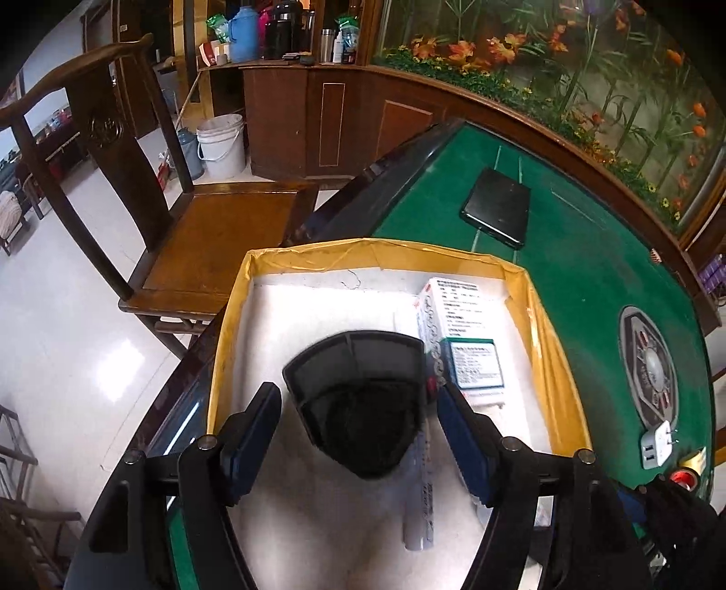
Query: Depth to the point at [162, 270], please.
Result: about 48.9 centimetres
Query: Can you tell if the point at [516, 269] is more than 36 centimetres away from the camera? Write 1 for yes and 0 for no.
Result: 0
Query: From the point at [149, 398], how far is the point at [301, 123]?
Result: about 133.1 centimetres
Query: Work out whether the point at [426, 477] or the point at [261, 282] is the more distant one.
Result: the point at [261, 282]
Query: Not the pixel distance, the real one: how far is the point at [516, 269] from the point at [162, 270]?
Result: about 62.5 centimetres
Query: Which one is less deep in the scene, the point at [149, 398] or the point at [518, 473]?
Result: the point at [518, 473]
